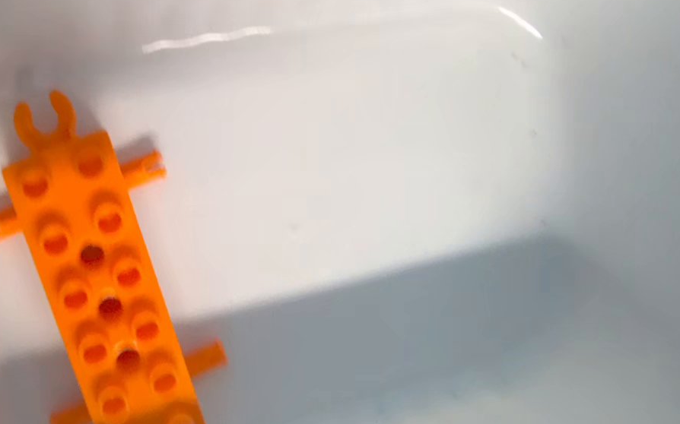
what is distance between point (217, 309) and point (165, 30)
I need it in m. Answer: 0.088
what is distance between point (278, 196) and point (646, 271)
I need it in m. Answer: 0.123
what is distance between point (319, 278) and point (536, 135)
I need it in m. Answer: 0.098
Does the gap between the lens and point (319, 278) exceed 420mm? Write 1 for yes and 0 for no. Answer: 0
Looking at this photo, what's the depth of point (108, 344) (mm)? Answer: 139
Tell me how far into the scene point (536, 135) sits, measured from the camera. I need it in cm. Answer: 22.3
